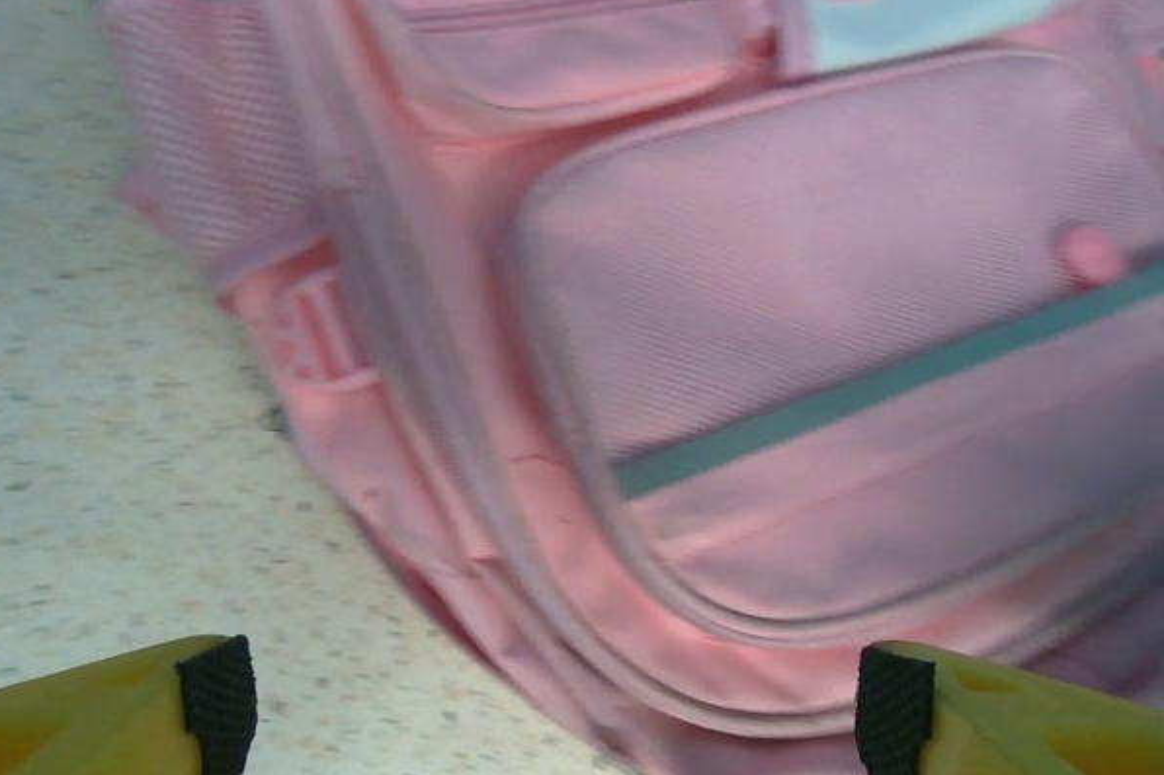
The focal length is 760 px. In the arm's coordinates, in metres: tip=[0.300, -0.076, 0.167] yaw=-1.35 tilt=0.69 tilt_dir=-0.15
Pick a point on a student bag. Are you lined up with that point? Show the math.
Student bag: at (793, 262)
Going straight down, the gripper lands at: (411, 586)
Offset right in the picture ≈ 0.097 m
Offset up in the picture ≈ 0.093 m
Picture right, in the arm's axes = (cos(yaw), sin(yaw)) = (cos(-1.35), sin(-1.35)) = (0.219, -0.976)
Picture up, in the arm's axes = (-sin(yaw), cos(yaw)) = (0.976, 0.219)
Move = offset right · picture right + offset up · picture up = 0.097 · (0.219, -0.976) + 0.093 · (0.976, 0.219) = (0.112, -0.074) m
New position = tip + move = (0.300, -0.076) + (0.112, -0.074) = (0.412, -0.150) m
Length of the move = √(0.112² + (-0.074)²) = 0.134 m
Lined up (within 0.02 m)? 0.134 ≥ 0.02, so no
